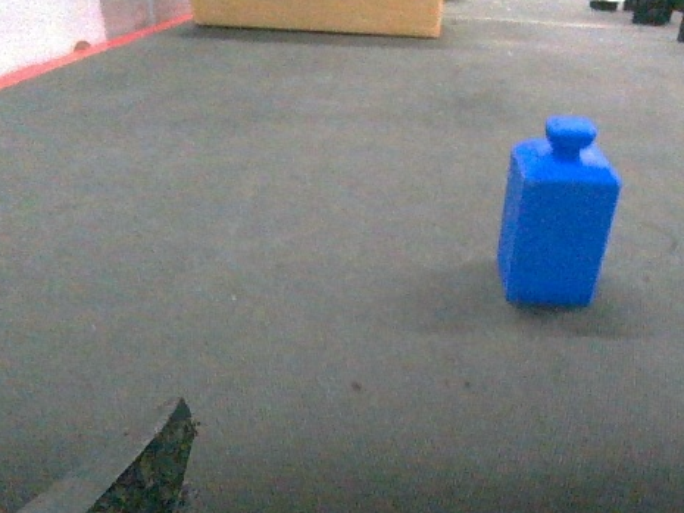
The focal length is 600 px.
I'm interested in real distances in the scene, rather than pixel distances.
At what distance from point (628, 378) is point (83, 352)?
0.24 metres

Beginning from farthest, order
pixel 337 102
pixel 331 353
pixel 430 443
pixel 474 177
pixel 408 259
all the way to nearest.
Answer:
pixel 337 102, pixel 474 177, pixel 408 259, pixel 331 353, pixel 430 443

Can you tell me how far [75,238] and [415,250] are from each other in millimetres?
205

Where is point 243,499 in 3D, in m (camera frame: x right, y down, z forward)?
(-0.036, 0.089, 0.217)

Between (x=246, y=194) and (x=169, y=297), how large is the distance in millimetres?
139

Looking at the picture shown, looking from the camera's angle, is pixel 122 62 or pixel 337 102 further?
pixel 122 62

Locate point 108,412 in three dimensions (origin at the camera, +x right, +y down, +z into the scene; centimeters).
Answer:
(-9.4, 6.3, 24.7)

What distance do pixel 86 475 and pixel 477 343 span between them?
8.54 inches

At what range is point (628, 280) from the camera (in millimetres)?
319

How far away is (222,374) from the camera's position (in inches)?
10.32

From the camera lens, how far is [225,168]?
485 millimetres

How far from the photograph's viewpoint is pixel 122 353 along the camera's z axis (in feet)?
0.91

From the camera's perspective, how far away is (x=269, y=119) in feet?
2.00

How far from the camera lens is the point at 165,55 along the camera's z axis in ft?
2.99

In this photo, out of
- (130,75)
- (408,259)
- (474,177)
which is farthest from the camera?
(130,75)

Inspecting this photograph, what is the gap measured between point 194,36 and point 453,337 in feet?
3.10

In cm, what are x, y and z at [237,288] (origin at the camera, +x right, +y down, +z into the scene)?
(-5.4, 1.8, 32.1)

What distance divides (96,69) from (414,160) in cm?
50.8

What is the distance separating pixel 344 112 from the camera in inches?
25.04

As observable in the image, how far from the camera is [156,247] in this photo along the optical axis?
14.36 inches

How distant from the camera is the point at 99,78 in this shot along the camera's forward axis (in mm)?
767

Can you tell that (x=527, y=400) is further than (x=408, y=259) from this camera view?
No

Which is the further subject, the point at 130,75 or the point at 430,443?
the point at 130,75
